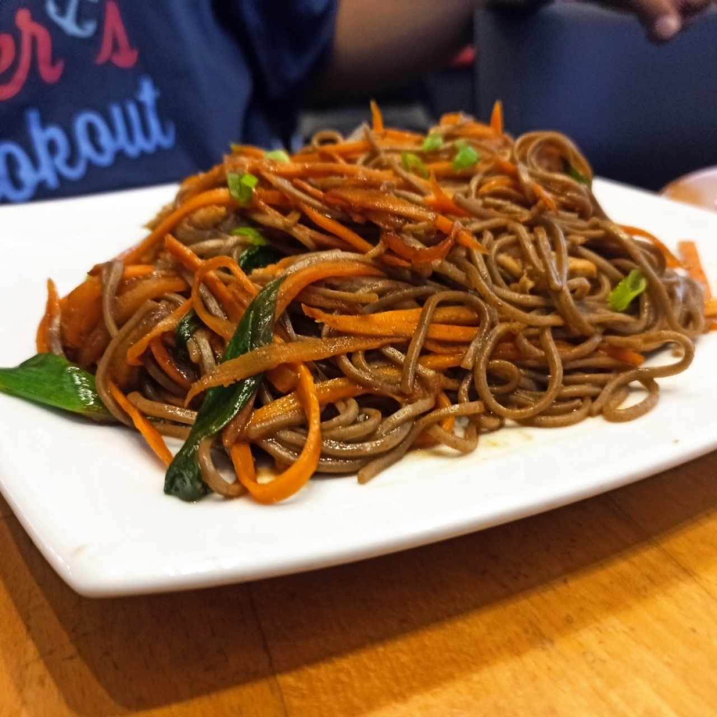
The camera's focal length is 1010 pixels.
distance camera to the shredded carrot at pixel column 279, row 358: 31.2 centimeters
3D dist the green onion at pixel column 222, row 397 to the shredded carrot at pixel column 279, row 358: 2.2 centimeters
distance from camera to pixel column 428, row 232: 34.4 centimeters
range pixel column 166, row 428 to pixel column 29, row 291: 10.5 centimeters
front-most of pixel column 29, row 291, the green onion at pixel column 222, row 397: the green onion at pixel column 222, row 397
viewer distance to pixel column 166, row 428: 32.3 centimeters
